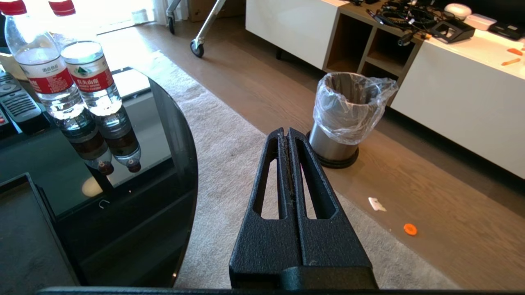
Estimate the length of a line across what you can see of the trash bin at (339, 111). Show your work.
Real size ~ 21.8 cm
Edges: (315, 97), (371, 130)
Size in the image = sqrt((371 - 315)**2 + (130 - 97)**2) = 65 px
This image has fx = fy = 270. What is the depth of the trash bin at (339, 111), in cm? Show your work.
Depth = focal length * real size / size in the image = 270 * 21.8 / 65 = 90.6 cm
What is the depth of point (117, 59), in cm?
154.9
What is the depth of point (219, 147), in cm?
111.2
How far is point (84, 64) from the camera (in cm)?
44.0
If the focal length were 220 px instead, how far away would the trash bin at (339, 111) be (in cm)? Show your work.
Depth = focal length * real size / size in the image = 220 * 21.8 / 65 = 73.8 cm
